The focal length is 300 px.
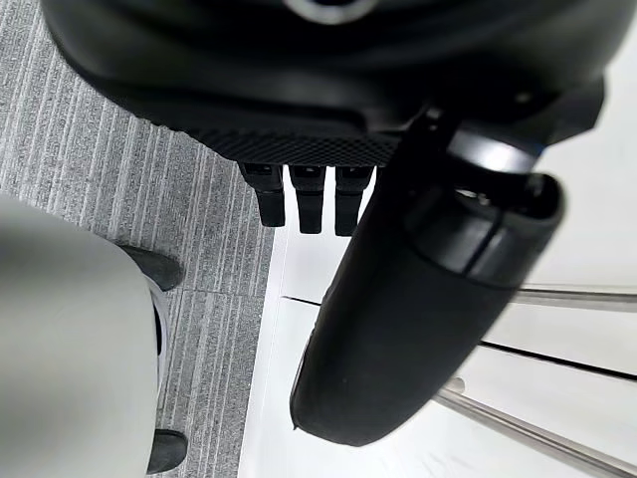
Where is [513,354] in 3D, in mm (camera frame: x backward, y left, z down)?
(-160, -97, 54)

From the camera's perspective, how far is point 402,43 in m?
0.040

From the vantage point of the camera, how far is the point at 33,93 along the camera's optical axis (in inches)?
17.40

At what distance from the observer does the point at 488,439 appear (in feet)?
0.537

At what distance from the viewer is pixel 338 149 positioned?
2.95 inches

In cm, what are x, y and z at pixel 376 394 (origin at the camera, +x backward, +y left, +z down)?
(-6.2, -0.9, 3.0)

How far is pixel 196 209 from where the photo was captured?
542 mm

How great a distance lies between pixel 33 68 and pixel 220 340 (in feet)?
1.730

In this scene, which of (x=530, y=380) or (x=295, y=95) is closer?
(x=295, y=95)

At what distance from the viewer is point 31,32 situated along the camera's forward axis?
1.447ft

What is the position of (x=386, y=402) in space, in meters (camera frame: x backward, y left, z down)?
(-0.064, -0.012, 0.032)

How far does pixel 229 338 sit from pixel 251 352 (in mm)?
52

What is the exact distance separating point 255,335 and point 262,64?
0.589 m

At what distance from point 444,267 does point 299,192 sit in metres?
0.113

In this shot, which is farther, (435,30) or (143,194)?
(143,194)

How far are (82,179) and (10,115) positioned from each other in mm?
131

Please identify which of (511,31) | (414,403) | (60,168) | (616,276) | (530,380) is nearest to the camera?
(511,31)

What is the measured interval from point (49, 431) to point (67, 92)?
1.815 feet

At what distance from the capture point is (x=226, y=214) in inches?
22.22

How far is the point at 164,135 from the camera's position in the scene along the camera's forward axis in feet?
1.707

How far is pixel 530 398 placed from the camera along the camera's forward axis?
0.148m

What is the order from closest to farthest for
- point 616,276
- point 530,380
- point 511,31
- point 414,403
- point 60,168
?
1. point 511,31
2. point 414,403
3. point 616,276
4. point 530,380
5. point 60,168

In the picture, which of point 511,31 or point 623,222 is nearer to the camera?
point 511,31
